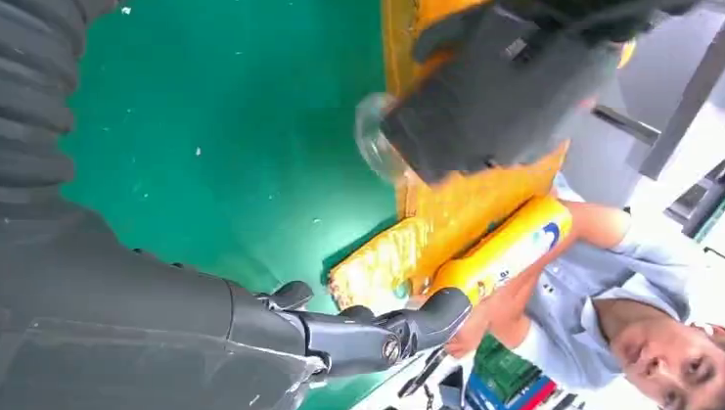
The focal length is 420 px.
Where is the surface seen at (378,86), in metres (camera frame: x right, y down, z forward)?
(0.013, -0.097, 0.347)

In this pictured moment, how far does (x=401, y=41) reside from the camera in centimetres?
33.1

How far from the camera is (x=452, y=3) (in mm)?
337

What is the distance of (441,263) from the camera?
24.19 inches

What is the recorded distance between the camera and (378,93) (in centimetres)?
34.9

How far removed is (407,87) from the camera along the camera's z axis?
36.2 centimetres

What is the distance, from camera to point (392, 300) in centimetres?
59.8

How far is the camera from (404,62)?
34.4 cm

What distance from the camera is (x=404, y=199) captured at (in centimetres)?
46.7

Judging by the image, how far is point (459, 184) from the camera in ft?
1.678
